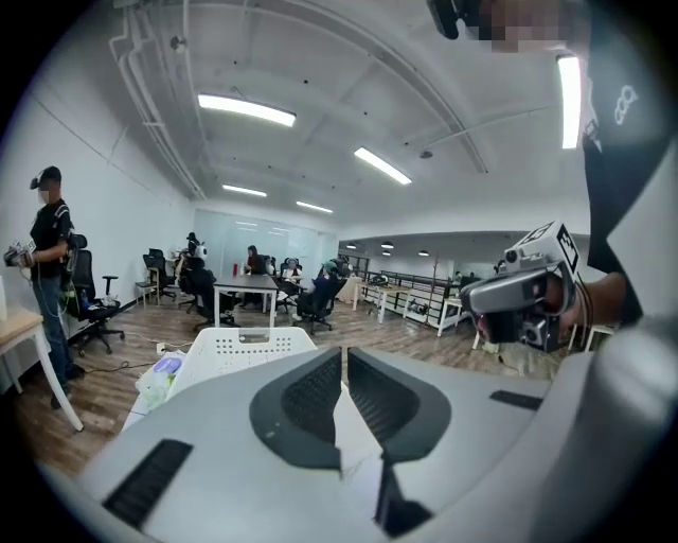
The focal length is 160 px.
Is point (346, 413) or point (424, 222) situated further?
point (424, 222)

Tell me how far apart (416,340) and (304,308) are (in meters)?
2.033

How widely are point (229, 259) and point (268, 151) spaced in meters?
3.471

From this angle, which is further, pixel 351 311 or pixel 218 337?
pixel 351 311

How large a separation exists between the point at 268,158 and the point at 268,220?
2.089 metres

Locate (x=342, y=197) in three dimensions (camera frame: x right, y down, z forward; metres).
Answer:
(0.028, -2.739, 5.682)

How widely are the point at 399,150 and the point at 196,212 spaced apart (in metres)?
5.970

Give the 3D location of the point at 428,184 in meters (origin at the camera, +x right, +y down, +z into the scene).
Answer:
(2.162, -2.180, 3.445)

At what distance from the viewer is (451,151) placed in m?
2.242

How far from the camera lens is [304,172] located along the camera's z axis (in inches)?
163.27

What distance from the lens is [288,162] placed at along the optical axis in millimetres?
3693

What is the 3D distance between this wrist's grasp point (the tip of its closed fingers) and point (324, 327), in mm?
2866

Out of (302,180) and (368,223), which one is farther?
(368,223)

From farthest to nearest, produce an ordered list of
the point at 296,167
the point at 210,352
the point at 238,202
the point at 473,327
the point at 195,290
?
the point at 238,202, the point at 296,167, the point at 473,327, the point at 195,290, the point at 210,352

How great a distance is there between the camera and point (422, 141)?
91.70 inches

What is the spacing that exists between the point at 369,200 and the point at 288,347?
559.4 centimetres

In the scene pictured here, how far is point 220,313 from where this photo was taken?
204.0cm

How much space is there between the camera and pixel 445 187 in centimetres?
310.6

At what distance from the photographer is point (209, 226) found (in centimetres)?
417.7

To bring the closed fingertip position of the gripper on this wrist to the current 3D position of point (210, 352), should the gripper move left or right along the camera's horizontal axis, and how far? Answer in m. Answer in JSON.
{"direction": "left", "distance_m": 0.323}

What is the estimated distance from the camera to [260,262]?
11.052 feet

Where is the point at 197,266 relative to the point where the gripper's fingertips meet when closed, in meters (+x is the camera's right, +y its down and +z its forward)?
(-1.659, -0.103, 1.362)

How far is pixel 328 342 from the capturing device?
2.279 metres

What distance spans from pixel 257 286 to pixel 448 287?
3.700 m

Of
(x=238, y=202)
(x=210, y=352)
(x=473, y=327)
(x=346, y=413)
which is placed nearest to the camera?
(x=346, y=413)

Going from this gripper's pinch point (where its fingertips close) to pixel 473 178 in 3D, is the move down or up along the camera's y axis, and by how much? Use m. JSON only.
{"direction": "up", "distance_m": 2.008}

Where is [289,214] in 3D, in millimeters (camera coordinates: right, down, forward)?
(-1865, -2014, 5410)
